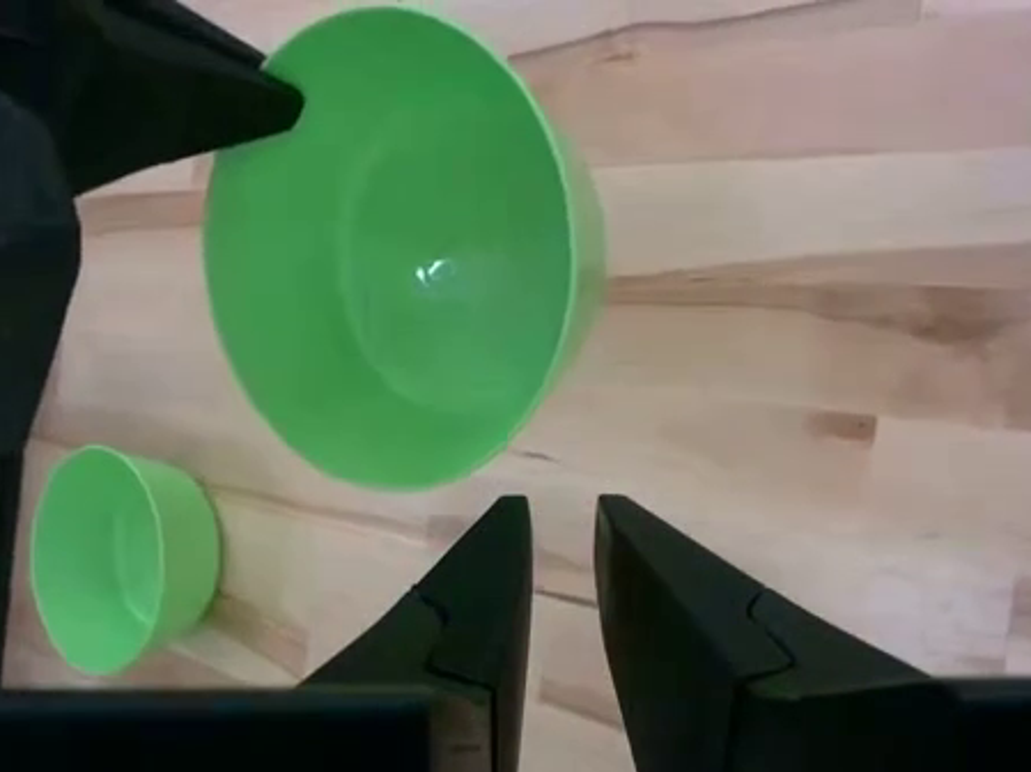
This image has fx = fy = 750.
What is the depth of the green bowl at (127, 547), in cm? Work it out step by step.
Physical size ≈ 11.6 cm
Edges: (95, 674), (148, 460)
Size in the image = √((148 - 95)² + (674 - 460)²) = 220 px
Distance from the camera = focal length × physical size / size in the image = 750 × 11.6 / 220 = 39.5 cm
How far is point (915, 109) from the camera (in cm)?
24.7
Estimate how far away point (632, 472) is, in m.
0.292
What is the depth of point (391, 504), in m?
0.350
